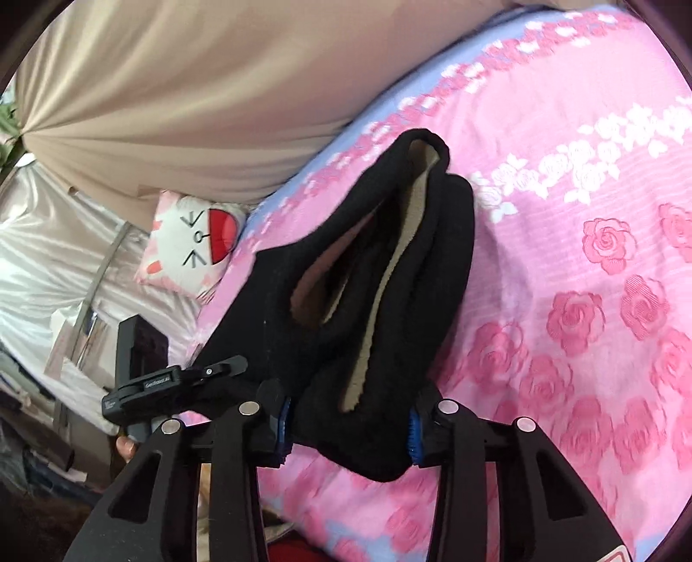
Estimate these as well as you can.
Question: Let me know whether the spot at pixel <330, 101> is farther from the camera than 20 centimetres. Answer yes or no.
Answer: yes

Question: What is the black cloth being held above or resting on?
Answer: A pink floral sheet

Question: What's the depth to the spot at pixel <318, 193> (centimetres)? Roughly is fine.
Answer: 48

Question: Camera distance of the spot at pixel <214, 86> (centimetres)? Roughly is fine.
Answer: 35

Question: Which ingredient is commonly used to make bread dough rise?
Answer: Yeast

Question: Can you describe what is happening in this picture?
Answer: A black two-fingered gripper is holding a bunched-up piece of black fabric over a pink sheet with a rose pattern, with a cushion and pale curtains in the background.

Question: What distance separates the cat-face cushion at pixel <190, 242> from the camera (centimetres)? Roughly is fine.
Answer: 76

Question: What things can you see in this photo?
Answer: A black gripper, a piece of black cloth, a pink rose-patterned sheet, a cushion with a cartoon face, and pale hanging fabric.

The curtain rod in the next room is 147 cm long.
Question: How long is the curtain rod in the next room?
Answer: 147 cm

